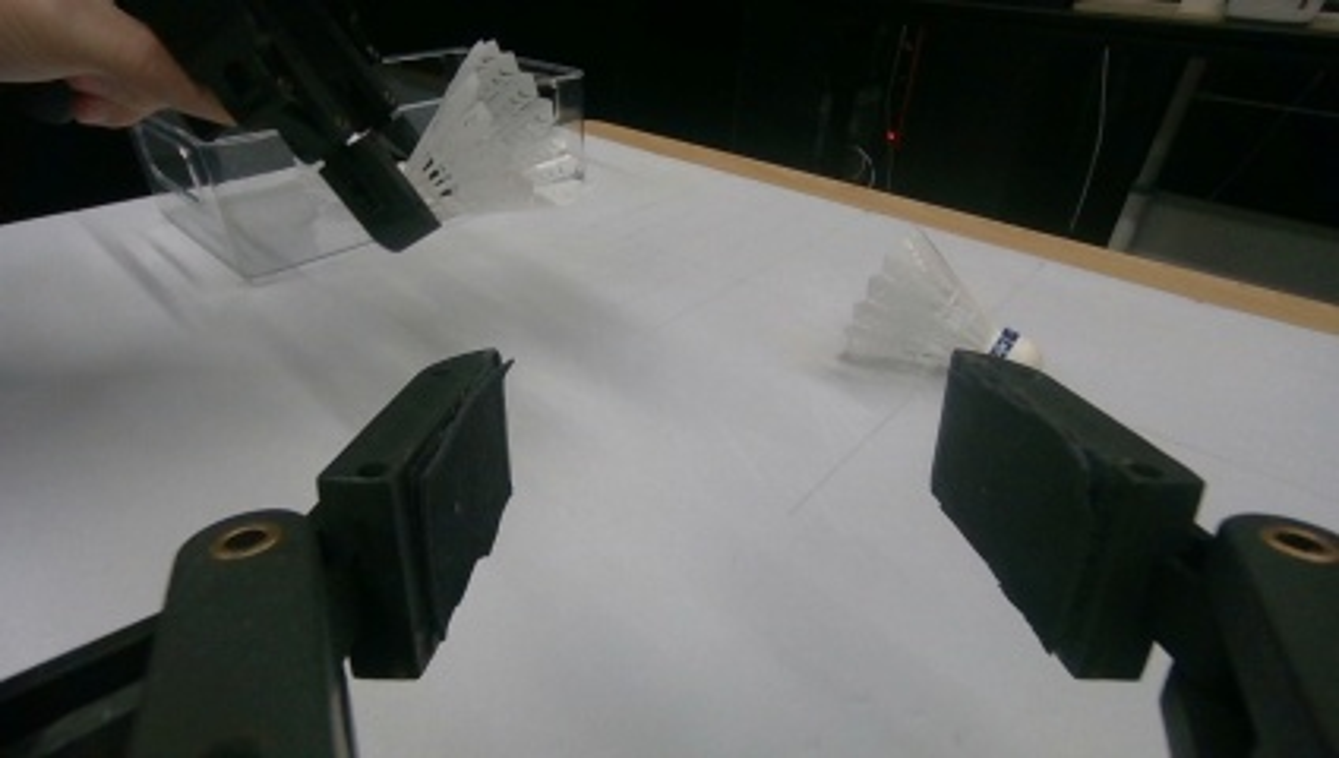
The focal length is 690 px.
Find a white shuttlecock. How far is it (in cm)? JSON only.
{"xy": [491, 162], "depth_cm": 26.0}
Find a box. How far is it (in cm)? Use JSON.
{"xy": [254, 203], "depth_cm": 35.7}
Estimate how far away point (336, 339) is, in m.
0.326
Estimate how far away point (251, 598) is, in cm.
5.7
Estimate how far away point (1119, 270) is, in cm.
43.2
